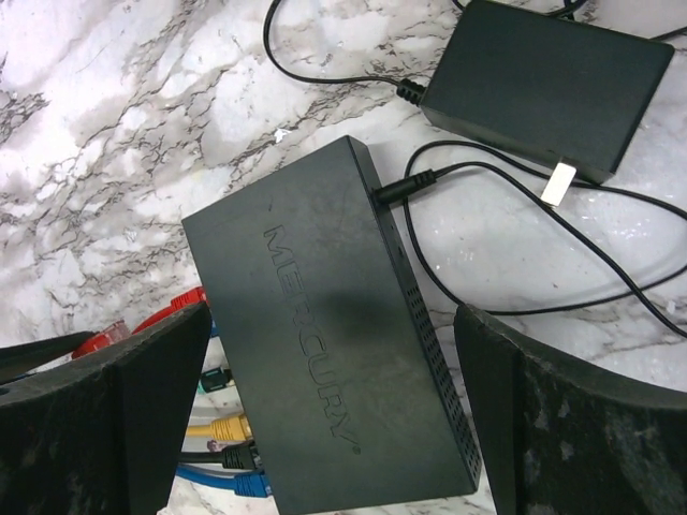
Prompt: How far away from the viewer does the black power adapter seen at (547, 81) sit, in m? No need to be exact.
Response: Around 0.14 m

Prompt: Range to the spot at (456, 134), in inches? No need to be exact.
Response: Around 7 in

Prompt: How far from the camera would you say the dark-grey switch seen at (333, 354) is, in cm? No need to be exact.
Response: Around 19 cm

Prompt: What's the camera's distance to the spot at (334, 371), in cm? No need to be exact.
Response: Around 19 cm

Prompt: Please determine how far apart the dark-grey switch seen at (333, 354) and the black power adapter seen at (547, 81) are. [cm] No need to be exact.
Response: Around 14 cm

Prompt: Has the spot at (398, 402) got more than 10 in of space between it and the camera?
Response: No

